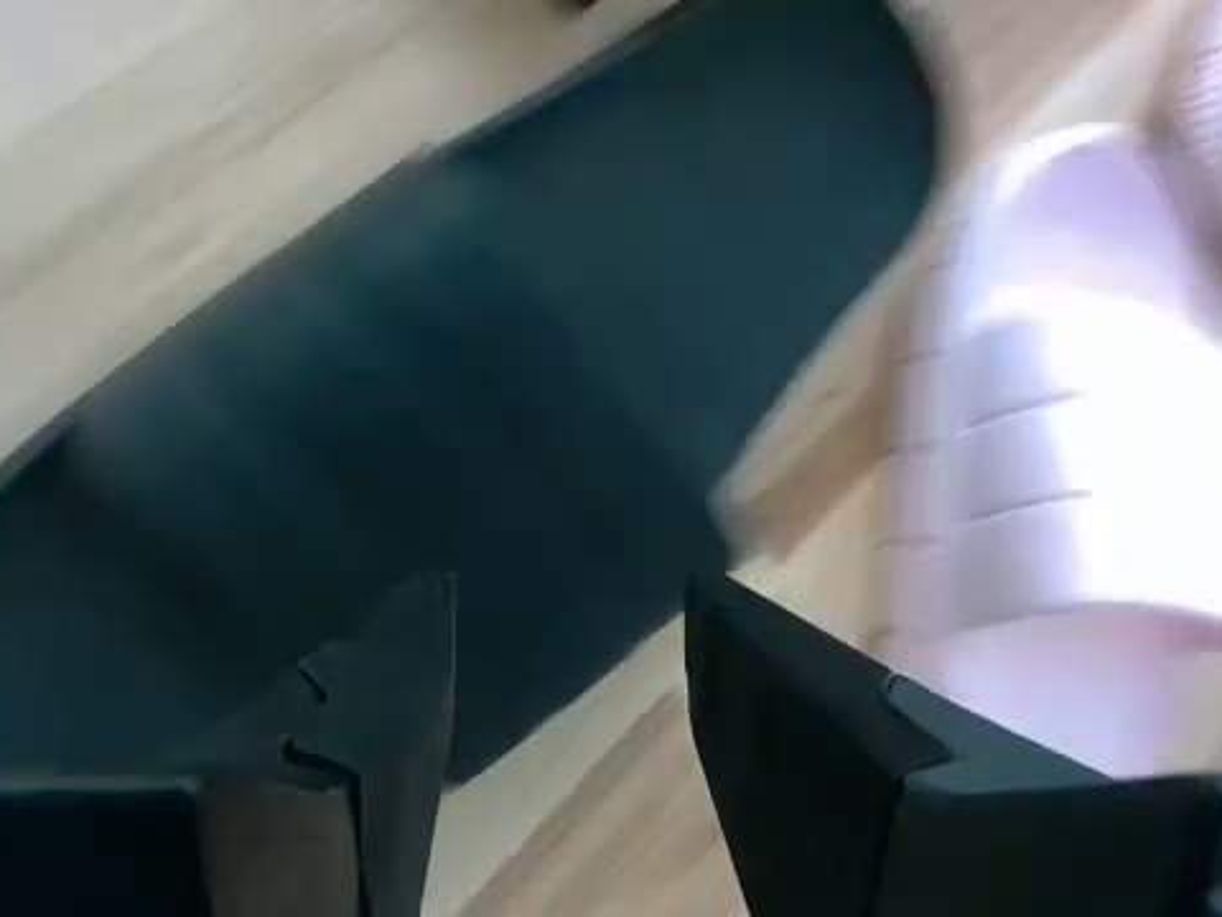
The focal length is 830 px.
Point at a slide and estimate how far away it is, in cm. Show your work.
Position in the image: (428, 411)
Endpoints: (293, 244), (606, 671)
Size in the image = √((606 − 293)² + (671 − 244)²) = 529 px
Physical size ≈ 11.6 cm
Distance from the camera = focal length × physical size / size in the image = 830 × 11.6 / 529 = 18.2 cm
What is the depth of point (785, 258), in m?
0.213
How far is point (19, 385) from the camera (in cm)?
15.3
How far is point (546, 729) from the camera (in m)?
0.196
